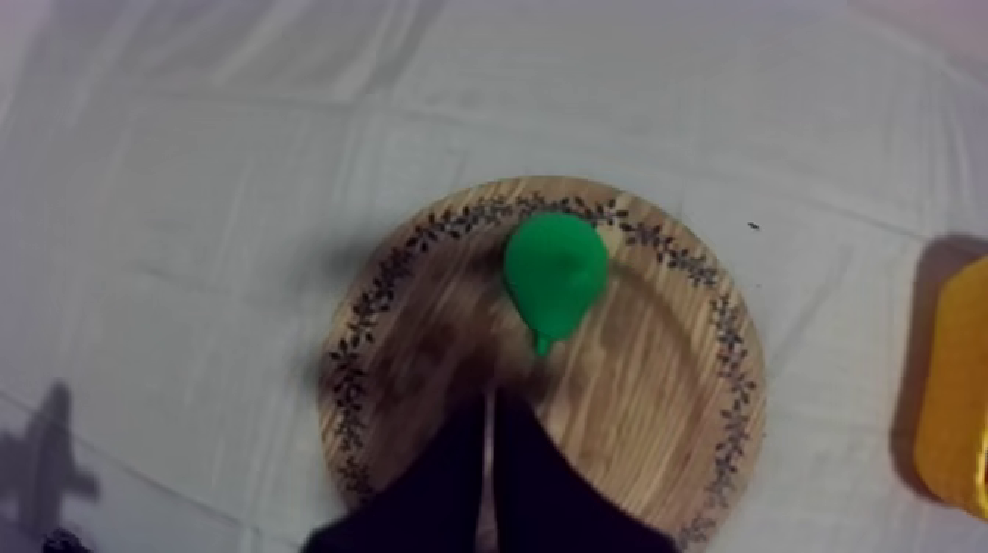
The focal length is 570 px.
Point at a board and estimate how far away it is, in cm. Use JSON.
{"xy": [663, 384], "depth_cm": 37.5}
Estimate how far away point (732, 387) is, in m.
0.365
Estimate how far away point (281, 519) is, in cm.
37.0
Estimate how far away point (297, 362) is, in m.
0.388
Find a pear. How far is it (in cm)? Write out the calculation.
Position in the image: (555, 271)
Endpoints: (531, 215), (580, 322)
Size in pixels = √((580 − 531)² + (322 − 215)²) = 118 px
True size ≈ 7.3 cm
Distance = focal length × true size / size in pixels = 570 × 7.3 / 118 = 35.3 cm
